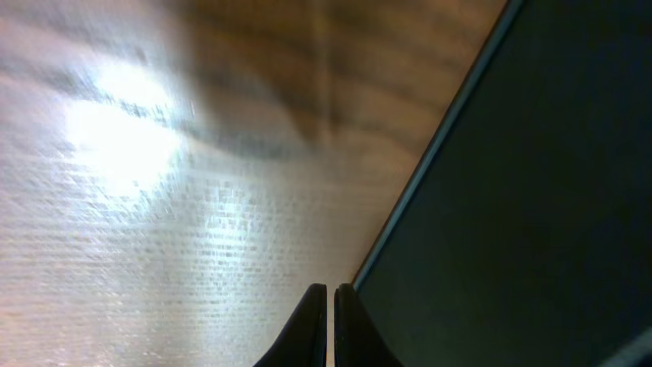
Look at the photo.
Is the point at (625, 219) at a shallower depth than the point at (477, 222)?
Yes.
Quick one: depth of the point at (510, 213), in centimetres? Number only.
10.0
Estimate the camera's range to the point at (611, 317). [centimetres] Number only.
7.4
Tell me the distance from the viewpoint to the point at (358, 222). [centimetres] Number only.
14.1
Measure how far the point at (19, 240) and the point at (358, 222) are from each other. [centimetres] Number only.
11.9
